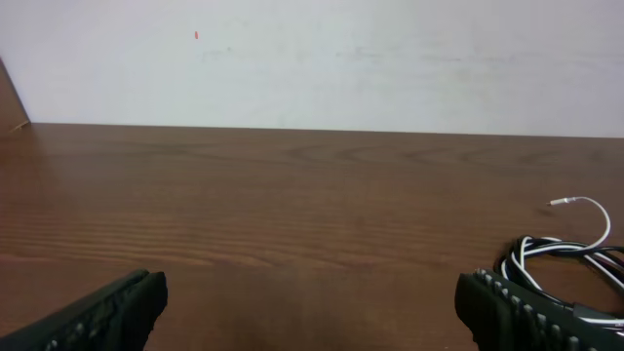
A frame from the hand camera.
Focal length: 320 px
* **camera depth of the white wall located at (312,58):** 55.0 cm
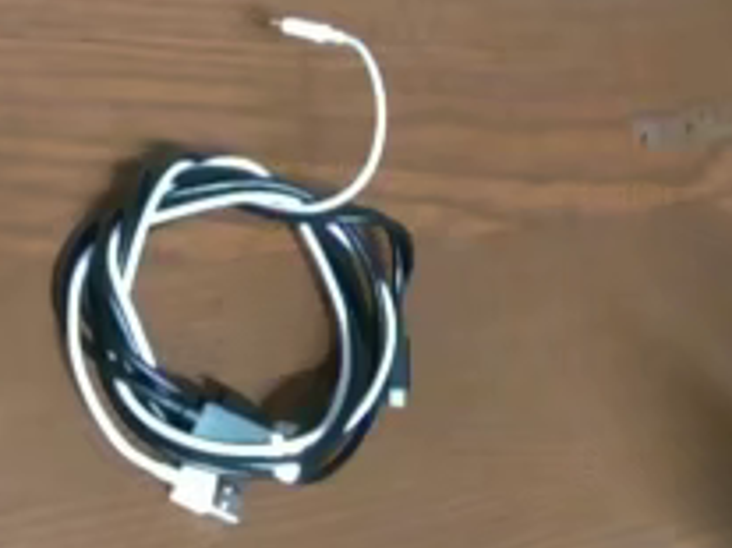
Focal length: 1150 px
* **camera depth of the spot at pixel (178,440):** 37.8 cm
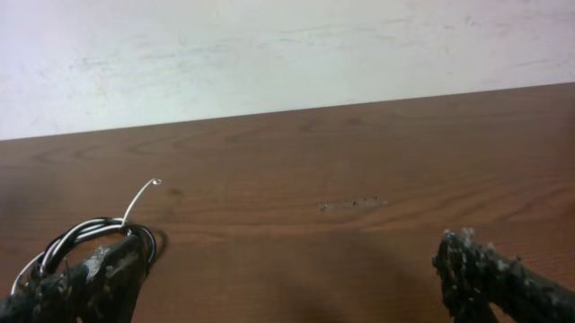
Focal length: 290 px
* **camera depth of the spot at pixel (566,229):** 28.4 cm
